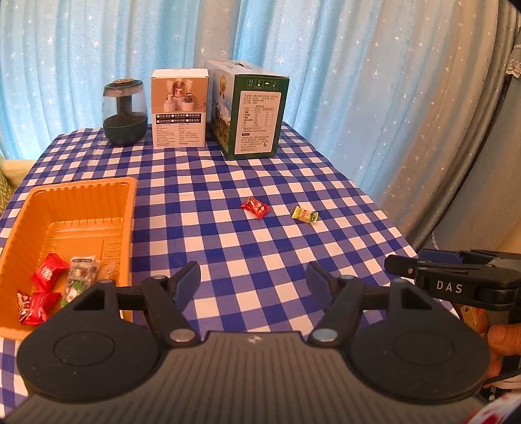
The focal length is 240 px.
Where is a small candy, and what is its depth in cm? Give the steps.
Location: (252, 205)
Edge pixels: (245, 201), (265, 213)
Size in the image = √((265 − 245)² + (213 − 201)²) = 23 px
True size ≈ 4.2 cm
Depth = focal length × true size ÷ size in the image = 240 × 4.2 ÷ 23 = 43.8 cm
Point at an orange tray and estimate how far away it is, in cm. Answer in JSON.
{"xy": [82, 218], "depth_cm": 35.1}
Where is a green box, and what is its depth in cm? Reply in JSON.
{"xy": [246, 102], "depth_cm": 48.0}
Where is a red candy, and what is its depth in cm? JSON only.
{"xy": [49, 267], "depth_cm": 24.5}
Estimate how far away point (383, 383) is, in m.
0.04
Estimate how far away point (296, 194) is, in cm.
49.6
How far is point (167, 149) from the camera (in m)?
0.57
